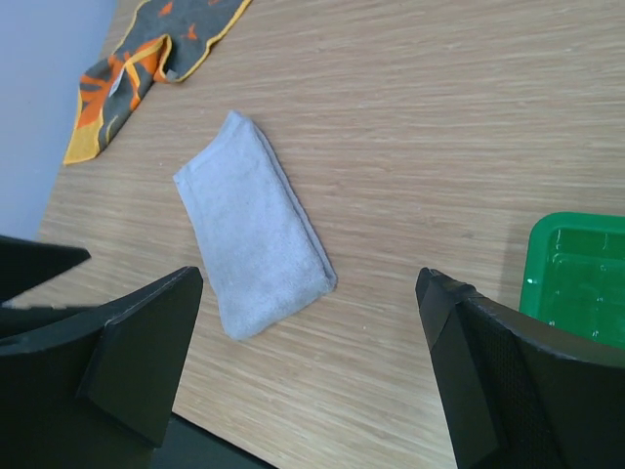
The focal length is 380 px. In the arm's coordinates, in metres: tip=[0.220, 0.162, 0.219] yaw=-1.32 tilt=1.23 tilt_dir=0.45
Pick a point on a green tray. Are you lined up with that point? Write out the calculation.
Green tray: at (573, 278)
Going straight down, the gripper lands at: (429, 320)
Offset right in the image ≈ 0.109 m
Offset up in the image ≈ 0.027 m
Image right, in the arm's axes = (cos(yaw), sin(yaw)) = (cos(-1.32), sin(-1.32)) = (0.248, -0.969)
Image up, in the arm's axes = (-sin(yaw), cos(yaw)) = (0.969, 0.248)
Move = offset right × image right + offset up × image up = 0.109 × (0.248, -0.969) + 0.027 × (0.969, 0.248) = (0.053, -0.099) m
Target = tip + move = (0.220, 0.162) + (0.053, -0.099) = (0.273, 0.063) m
Length of the move = √(0.053² + (-0.099)²) = 0.112 m
Lined up (within 0.02 m)? 0.112 ≥ 0.02, so no
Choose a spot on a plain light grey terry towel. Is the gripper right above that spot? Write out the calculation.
Plain light grey terry towel: at (264, 254)
Going straight down, the gripper lands at: (429, 320)
Offset right in the image ≈ -0.161 m
Offset up in the image ≈ 0.071 m
Image right, in the arm's axes = (cos(yaw), sin(yaw)) = (cos(-1.32), sin(-1.32)) = (0.248, -0.969)
Image up, in the arm's axes = (-sin(yaw), cos(yaw)) = (0.969, 0.248)
Move = offset right × image right + offset up × image up = -0.161 × (0.248, -0.969) + 0.071 × (0.969, 0.248) = (0.029, 0.174) m
Target = tip + move = (0.220, 0.162) + (0.029, 0.174) = (0.249, 0.336) m
Length of the move = √(0.029² + 0.174²) = 0.176 m
Lined up (within 0.02 m)? 0.176 ≥ 0.02, so no
